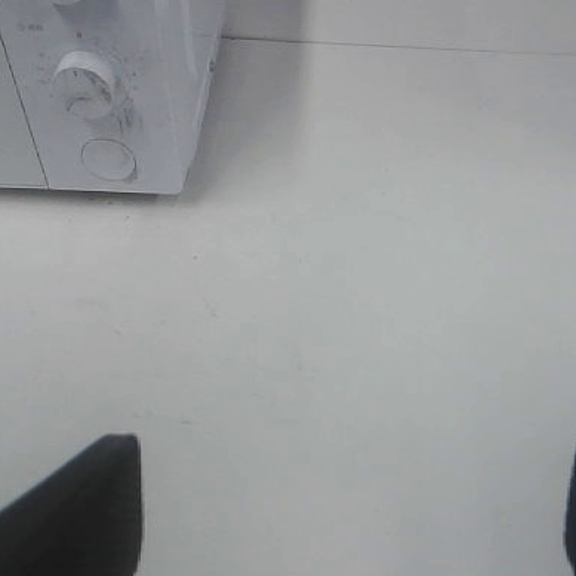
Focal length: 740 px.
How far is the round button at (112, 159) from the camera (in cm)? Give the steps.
Real size: about 3.6 cm
Opposite edges: (82, 159), (135, 159)
Apparent size = 135 - 82 = 53 px
Distance from the camera = focal length * real size / apparent size = 740 * 3.6 / 53 = 50.3 cm
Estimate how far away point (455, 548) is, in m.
0.39
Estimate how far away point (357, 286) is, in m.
0.51
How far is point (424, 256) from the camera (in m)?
0.53
